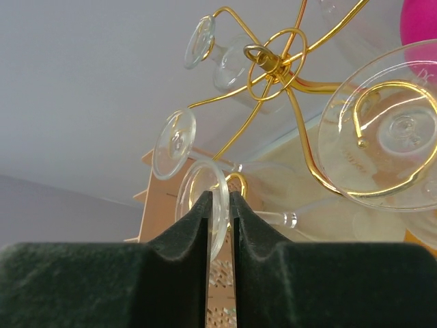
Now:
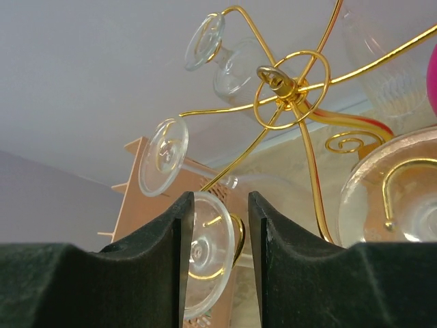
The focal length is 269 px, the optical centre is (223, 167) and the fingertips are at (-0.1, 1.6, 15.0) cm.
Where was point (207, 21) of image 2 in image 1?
[201, 24]
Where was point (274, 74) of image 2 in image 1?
[259, 51]
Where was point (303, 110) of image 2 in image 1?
[288, 79]
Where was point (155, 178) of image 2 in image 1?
[167, 165]
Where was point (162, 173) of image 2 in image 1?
[173, 159]
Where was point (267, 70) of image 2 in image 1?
[252, 47]
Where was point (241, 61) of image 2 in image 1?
[235, 55]
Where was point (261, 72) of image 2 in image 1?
[247, 51]
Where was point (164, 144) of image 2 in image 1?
[175, 135]
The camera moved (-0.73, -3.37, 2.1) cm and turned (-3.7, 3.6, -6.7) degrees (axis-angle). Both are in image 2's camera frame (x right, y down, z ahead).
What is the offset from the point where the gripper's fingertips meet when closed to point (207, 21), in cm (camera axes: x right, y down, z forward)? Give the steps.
Same point in image 1: (201, 24)
Lens distortion: small
With the camera's turn undone = (201, 24) rotated by (3.7, -3.6, 6.7) degrees = (201, -3)
Shift in y = -3 − 21 = -24 px
Pixels from centre = -3 − 167 = -170 px
Depth = (focal length × move down − pixels from centre × move ahead) / shift = (269 × (-3.37) − (-170) × 2.1) / (-24) = (-906.53 − (-357)) / (-24) = -549.53 / (-24) = 22.9 cm
Right of the camera ≈ -1.3 cm
Down from the camera ≈ -12.6 cm
Offset = (right, down, depth) − fingertips = (-1.3, -12.6, 22.9) − (-0.1, 1.6, 15.0) = (-1.2, -14.2, 7.9) cm
Between the fingers? no
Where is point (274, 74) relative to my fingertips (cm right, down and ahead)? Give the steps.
Same point in image 1: (259, 51)
Lens distortion: small
With the camera's turn undone = (259, 51) rotated by (3.7, -3.6, 6.7) degrees = (257, 35)
Shift in y = 35 − 74 = -39 px
Pixels from centre = 35 − 167 = -132 px
Depth = (focal length × move down − pixels from centre × move ahead) / shift = (269 × (-3.37) − (-132) × 2.1) / (-39) = (-906.53 − (-277.2)) / (-39) = -629.33 / (-39) = 16.1 cm
Right of the camera = (x − centre x) × depth / focal length = (274 − 223) × 16.1 / 269 = 3.1 cm
Down from the camera = (y − centre y) × depth / focal length = (74 − 167) × 16.1 / 269 = -5.6 cm
Offset = (right, down, depth) − fingertips = (3.1, -5.6, 16.1) − (-0.1, 1.6, 15.0) = (3.2, -7.2, 1.1) cm
Between the fingers? no
